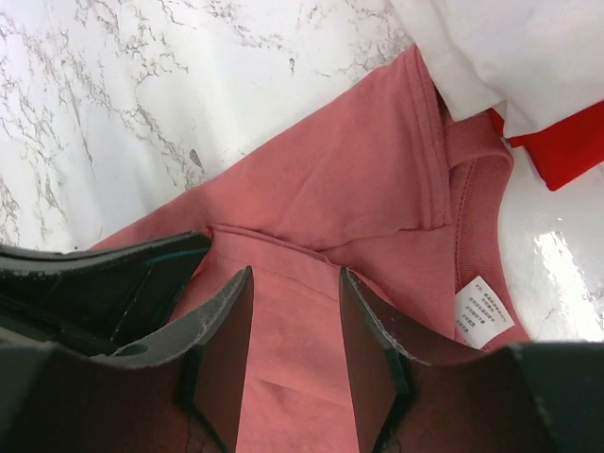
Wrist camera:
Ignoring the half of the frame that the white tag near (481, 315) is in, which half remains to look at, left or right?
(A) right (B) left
B
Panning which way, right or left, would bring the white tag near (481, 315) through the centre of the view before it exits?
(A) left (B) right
B
